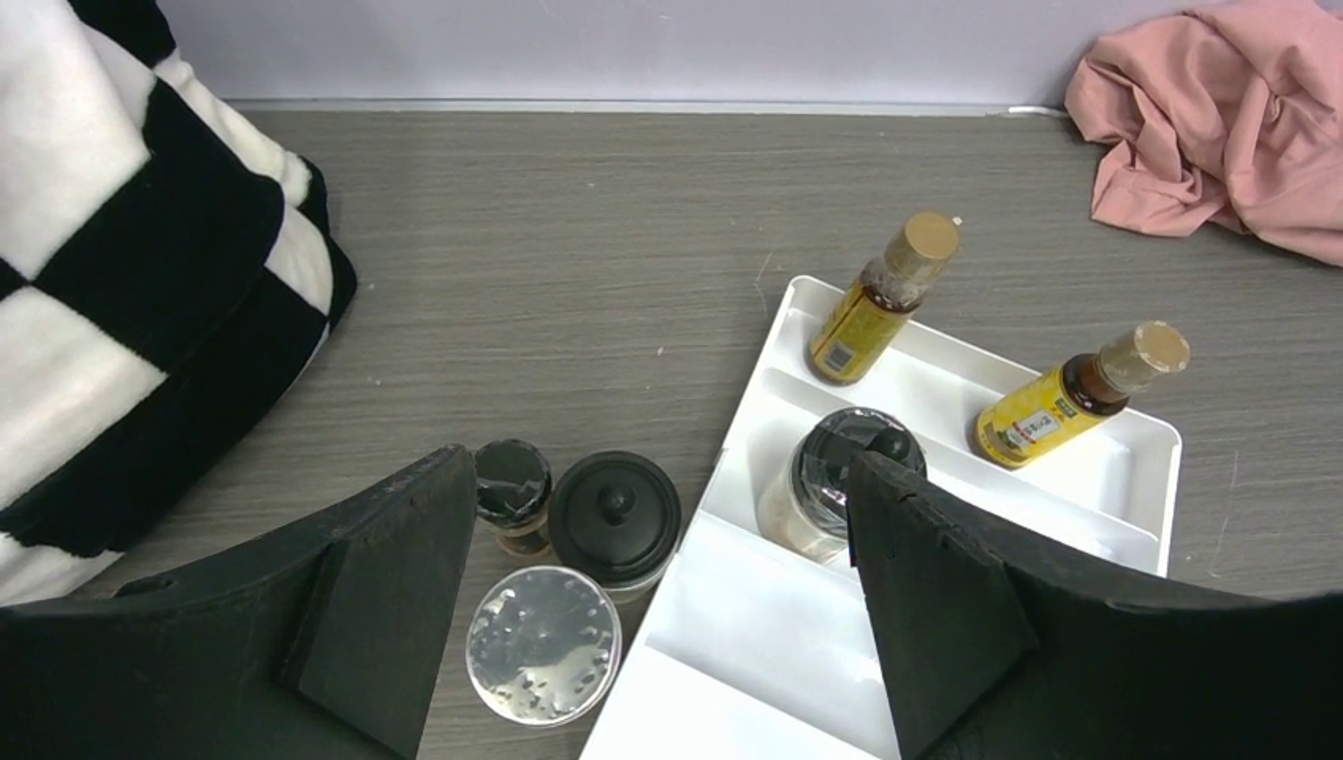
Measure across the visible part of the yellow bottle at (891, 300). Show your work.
Physical span ≈ 3.7 cm
Edge pixels: (857, 275), (912, 316)
Span in the image = √((912 - 857)² + (316 - 275)²) = 69 px
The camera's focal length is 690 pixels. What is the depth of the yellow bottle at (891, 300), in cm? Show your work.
Depth = focal length · physical span / span in the image = 690 · 3.7 / 69 = 37.0 cm
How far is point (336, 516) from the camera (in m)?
0.103
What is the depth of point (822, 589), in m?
0.414
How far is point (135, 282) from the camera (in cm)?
28.1
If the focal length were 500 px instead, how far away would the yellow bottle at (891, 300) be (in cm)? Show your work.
Depth = focal length · physical span / span in the image = 500 · 3.7 / 69 = 26.8 cm
